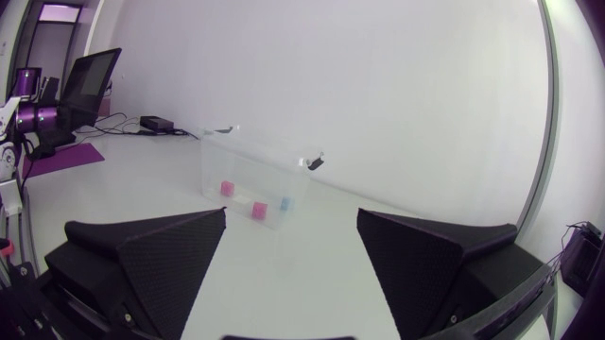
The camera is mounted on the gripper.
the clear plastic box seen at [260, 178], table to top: 18 centimetres
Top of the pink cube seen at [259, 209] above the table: 5 centimetres
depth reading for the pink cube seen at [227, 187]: 48 centimetres
